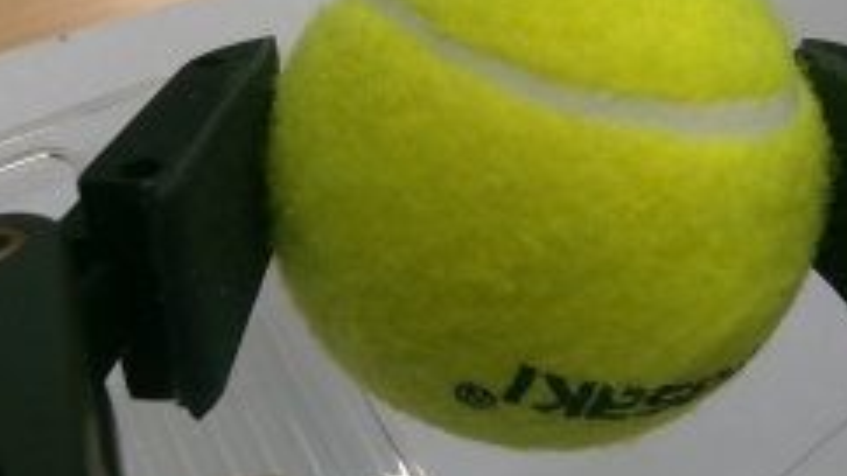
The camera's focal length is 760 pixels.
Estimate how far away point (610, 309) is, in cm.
7.8
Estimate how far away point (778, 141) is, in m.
0.085
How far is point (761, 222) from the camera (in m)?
0.083
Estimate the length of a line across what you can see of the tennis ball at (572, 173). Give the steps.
Actual size ≈ 6.8 cm
Edges: (271, 173), (827, 173)
Size in the image = 827 − 271 = 556 px
